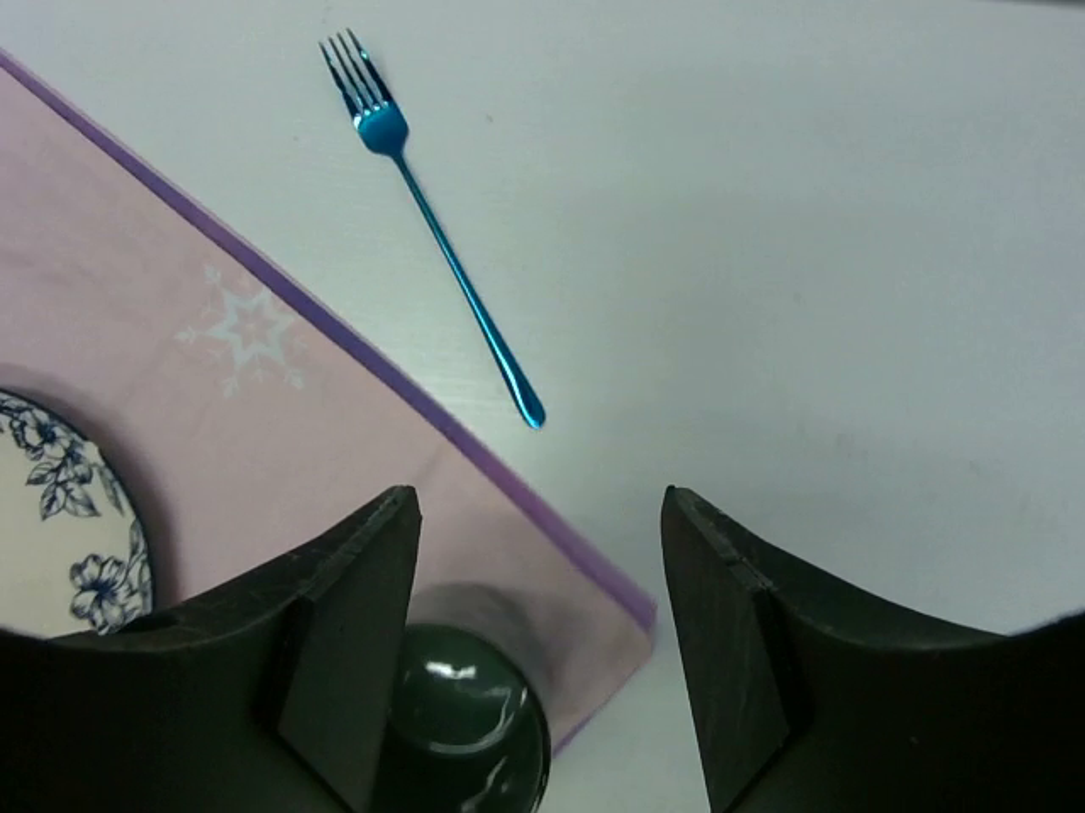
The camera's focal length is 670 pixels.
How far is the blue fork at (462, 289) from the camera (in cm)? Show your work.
Real span ≈ 22.4 cm
Opposite edges: (335, 36), (532, 428)
Span in the image = sqrt((532 - 335)^2 + (428 - 36)^2) = 439 px
Distance from the camera = focal length * real span / span in the image = 670 * 22.4 / 439 = 34.2 cm
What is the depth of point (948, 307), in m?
0.327
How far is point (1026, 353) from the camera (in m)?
0.325
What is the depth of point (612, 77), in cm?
33.7
